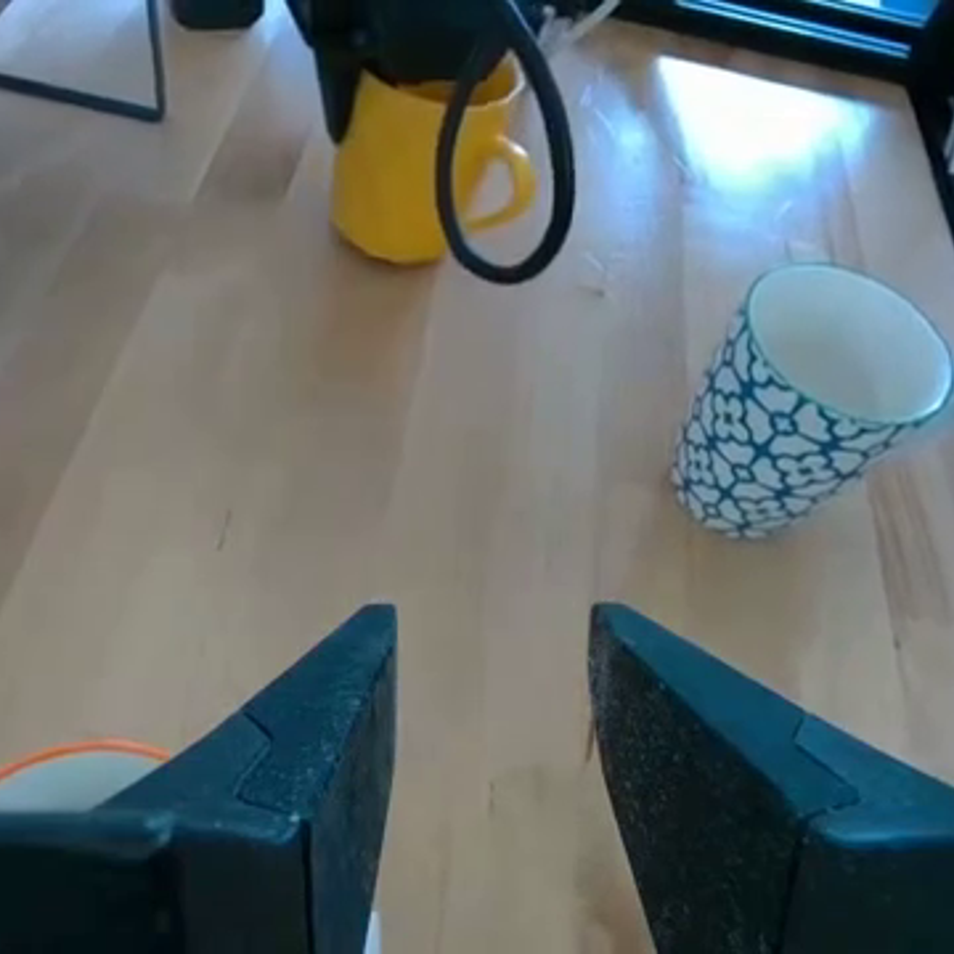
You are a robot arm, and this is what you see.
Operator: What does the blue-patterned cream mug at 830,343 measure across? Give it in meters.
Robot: 0.083 meters.
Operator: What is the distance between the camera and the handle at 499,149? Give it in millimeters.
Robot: 407 millimeters.
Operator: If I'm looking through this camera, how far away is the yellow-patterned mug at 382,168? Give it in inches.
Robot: 16.3 inches.
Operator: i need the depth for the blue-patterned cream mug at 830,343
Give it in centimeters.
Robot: 36.4 centimeters.
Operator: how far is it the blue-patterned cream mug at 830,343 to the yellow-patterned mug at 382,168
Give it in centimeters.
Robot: 21.9 centimeters.
